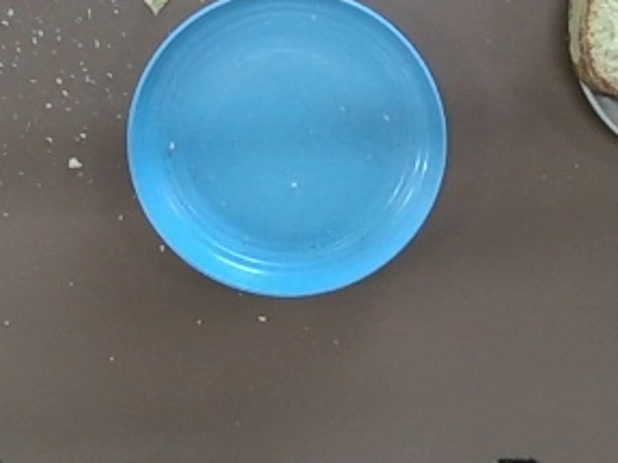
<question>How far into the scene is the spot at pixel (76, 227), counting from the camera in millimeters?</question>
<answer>555</answer>
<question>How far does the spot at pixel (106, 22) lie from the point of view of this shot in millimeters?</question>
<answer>510</answer>
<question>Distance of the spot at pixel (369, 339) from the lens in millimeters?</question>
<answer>586</answer>
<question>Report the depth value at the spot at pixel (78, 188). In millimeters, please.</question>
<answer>546</answer>
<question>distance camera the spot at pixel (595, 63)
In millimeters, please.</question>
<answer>477</answer>
